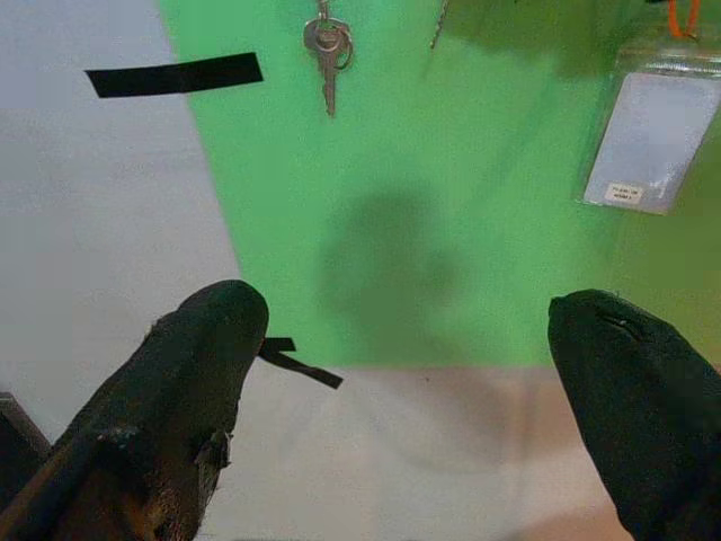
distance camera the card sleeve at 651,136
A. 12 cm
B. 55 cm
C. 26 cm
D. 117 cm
C. 26 cm

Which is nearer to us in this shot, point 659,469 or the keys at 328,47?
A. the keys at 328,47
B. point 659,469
B. point 659,469

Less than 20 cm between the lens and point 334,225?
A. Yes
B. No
B. No

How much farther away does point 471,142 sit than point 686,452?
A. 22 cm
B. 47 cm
A. 22 cm

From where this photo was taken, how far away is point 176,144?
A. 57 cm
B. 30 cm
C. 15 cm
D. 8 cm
B. 30 cm

